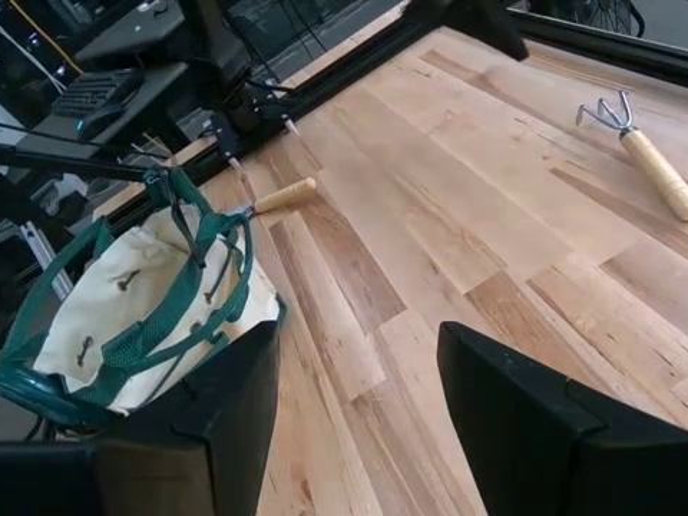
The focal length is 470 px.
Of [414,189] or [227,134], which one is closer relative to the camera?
[414,189]

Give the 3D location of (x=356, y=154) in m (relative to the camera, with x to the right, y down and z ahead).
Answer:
(0.015, -0.135, 0.604)

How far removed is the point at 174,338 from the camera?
316 millimetres

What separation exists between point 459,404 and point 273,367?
0.04 metres

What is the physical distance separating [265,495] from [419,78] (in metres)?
0.56

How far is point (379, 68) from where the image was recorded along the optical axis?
741mm

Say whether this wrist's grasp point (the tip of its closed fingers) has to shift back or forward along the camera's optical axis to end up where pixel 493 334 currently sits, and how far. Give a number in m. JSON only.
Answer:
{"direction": "forward", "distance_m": 0.244}

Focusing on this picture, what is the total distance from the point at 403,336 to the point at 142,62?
1137 mm

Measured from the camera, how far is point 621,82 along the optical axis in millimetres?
471

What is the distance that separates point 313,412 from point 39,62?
12.105 ft

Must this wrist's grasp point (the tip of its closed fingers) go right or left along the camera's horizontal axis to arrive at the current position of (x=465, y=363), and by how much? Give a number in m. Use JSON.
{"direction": "right", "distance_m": 0.018}

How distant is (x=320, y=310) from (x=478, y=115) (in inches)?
11.61

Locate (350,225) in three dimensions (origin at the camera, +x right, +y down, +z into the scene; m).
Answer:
(0.007, -0.036, 0.513)

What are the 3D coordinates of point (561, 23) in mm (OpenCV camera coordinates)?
(266, -288, 575)

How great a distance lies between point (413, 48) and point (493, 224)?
428 millimetres

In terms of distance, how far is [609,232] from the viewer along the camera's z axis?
0.37m

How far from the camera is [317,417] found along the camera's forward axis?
37.3cm

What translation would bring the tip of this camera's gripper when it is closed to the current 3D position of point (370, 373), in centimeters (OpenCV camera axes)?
(1.6, 7.5, 26.9)

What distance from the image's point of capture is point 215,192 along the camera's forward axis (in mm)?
717

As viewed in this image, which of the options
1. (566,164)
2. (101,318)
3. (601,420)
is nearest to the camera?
(601,420)

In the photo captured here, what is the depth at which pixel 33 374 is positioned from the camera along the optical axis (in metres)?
0.31

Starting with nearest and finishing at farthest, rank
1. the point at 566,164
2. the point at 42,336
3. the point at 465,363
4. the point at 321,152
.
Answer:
the point at 465,363 < the point at 42,336 < the point at 566,164 < the point at 321,152

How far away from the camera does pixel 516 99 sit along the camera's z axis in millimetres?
529

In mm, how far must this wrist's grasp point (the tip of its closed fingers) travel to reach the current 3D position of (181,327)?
244

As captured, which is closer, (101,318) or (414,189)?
(101,318)

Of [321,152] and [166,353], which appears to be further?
[321,152]

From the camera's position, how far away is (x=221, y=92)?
2.263 feet
